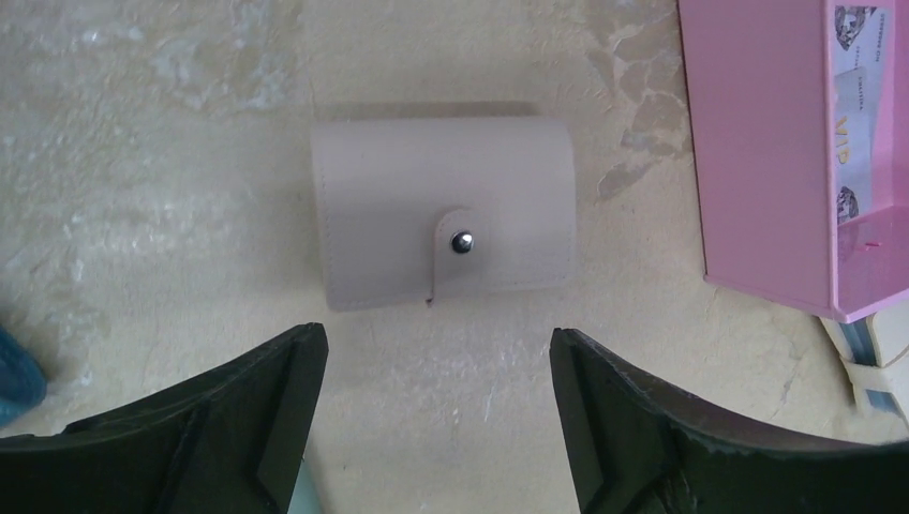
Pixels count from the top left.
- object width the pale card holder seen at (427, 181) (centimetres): 7.0
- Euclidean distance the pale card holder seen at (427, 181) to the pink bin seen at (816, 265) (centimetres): 16.6
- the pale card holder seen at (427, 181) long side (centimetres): 10.4
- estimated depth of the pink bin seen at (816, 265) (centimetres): 19.2
